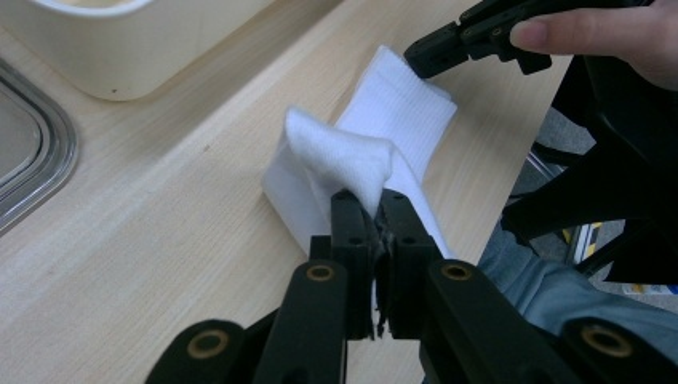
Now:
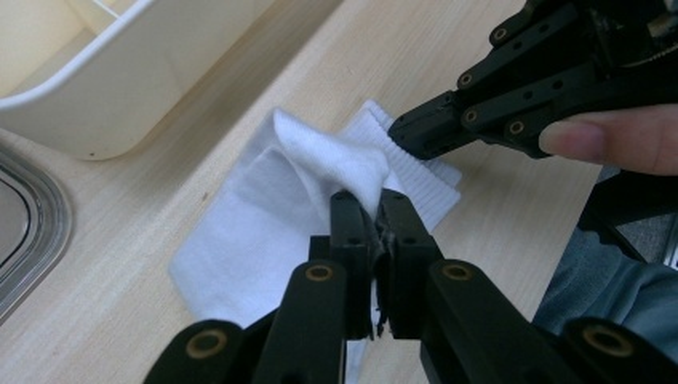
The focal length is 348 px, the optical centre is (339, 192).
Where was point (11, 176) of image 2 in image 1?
[23, 102]
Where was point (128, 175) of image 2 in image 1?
[137, 119]
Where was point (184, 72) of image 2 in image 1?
[205, 36]
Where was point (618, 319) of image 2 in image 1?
[530, 294]
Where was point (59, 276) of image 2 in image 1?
[61, 200]
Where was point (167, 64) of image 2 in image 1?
[200, 23]
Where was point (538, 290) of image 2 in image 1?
[473, 259]
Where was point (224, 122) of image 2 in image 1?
[228, 88]
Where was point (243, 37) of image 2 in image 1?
[249, 22]
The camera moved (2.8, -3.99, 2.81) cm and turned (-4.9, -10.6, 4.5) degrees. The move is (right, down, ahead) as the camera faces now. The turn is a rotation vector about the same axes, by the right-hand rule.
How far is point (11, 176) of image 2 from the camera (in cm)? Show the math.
Match in image 1: (23, 102)
Lens distortion: small
Without the rotation = (23, 102) rotated by (4.9, 10.6, -4.5) degrees = (113, 104)
Shift in x = 113 − 11 = 102 px
Pixels from centre = 113 − 339 = -226 px
Depth = (focal length × move right − pixels from centre × move ahead) ÷ shift = (348 × 2.8 − (-226) × 2.81) ÷ 102 = (974.4 − (-635.06)) ÷ 102 = 1609.46 ÷ 102 = 15.8 cm
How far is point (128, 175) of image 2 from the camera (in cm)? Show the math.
Match in image 1: (137, 119)
Lens distortion: small
Without the rotation = (137, 119) rotated by (4.9, 10.6, -4.5) degrees = (207, 108)
Shift in x = 207 − 128 = 79 px
Pixels from centre = 207 − 339 = -132 px
Depth = (focal length × move right − pixels from centre × move ahead) ÷ shift = (348 × 2.8 − (-132) × 2.81) ÷ 79 = (974.4 − (-370.92)) ÷ 79 = 1345.32 ÷ 79 = 17.0 cm
